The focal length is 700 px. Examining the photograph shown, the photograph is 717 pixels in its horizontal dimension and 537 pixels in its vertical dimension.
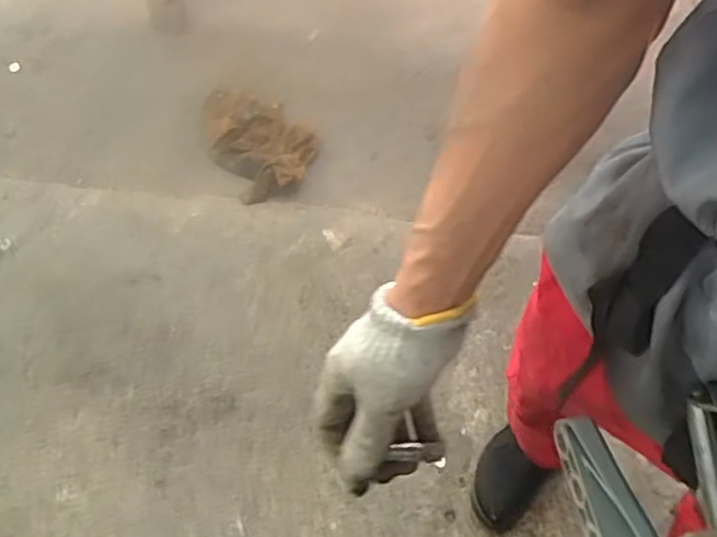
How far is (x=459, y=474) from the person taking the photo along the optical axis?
4.183 ft

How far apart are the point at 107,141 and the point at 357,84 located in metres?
0.62

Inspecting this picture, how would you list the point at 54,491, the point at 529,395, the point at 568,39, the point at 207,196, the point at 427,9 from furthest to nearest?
the point at 427,9 → the point at 207,196 → the point at 54,491 → the point at 529,395 → the point at 568,39

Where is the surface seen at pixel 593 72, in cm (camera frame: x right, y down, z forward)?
(13.6, -11.4, 39.8)

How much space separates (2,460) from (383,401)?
112.9 centimetres

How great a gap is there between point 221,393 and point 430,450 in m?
0.88

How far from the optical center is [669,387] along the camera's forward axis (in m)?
0.51

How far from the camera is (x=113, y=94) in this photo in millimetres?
1702

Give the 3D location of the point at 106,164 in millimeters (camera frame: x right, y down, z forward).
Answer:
(-597, -248, 1627)

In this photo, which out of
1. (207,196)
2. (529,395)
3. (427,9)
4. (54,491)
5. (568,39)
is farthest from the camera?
(427,9)

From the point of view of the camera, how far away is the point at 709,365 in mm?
421

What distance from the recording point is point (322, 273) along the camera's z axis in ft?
4.80

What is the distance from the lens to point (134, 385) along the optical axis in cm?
137.3

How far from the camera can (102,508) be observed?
1292 millimetres

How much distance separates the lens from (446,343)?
1.561 feet

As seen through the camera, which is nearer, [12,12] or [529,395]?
[529,395]

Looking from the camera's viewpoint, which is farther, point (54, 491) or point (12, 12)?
point (12, 12)

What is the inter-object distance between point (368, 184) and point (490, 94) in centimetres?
117.3

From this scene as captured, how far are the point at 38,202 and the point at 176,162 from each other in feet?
1.07

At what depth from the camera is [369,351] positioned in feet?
1.57

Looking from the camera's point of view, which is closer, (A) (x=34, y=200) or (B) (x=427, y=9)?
(A) (x=34, y=200)

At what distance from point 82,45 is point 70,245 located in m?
0.59

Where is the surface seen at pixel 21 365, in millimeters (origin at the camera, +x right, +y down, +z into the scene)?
(-676, 193, 1403)
